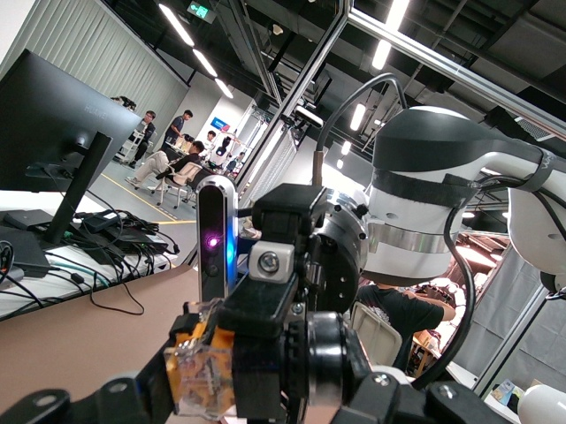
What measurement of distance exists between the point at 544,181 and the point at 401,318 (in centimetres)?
173.0

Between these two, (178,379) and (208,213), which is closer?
(178,379)

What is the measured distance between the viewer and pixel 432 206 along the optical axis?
328 mm

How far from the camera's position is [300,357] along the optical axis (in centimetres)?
12.1

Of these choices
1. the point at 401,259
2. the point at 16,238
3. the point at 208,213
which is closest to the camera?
the point at 208,213

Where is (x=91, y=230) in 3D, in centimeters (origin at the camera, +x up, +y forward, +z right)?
(-4.7, 105.2, -60.0)

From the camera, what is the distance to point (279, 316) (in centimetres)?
12.5

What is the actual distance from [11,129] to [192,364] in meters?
0.822

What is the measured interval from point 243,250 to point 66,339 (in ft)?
1.989

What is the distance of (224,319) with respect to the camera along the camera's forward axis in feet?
0.405

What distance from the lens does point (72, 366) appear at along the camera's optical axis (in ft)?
1.916

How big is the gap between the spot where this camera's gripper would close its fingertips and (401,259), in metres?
0.222

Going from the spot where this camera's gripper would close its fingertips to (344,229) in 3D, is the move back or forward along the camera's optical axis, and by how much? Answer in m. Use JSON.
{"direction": "forward", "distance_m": 0.117}

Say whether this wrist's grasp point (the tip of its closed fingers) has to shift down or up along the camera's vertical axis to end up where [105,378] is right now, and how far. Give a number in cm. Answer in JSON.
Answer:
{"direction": "down", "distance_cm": 22.5}

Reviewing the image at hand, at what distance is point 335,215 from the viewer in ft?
0.941

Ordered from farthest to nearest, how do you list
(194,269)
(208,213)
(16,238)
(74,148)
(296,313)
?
(194,269) → (74,148) → (16,238) → (208,213) → (296,313)

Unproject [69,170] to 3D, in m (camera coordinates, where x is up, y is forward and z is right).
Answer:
(0.125, 0.946, -0.602)

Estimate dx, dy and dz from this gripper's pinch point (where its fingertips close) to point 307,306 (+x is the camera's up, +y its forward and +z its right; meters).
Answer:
(0.011, 0.029, 0.023)

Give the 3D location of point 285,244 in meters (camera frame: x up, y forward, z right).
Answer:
(-0.013, 0.156, 0.000)

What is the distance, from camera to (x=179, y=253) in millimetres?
1352

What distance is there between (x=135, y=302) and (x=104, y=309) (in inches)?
4.30

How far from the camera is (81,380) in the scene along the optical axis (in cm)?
56.7

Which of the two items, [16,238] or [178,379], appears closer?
[178,379]

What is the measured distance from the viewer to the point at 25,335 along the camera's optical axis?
0.589 metres

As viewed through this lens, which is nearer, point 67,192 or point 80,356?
point 80,356

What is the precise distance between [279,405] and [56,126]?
2.971 feet

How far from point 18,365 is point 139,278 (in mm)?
501
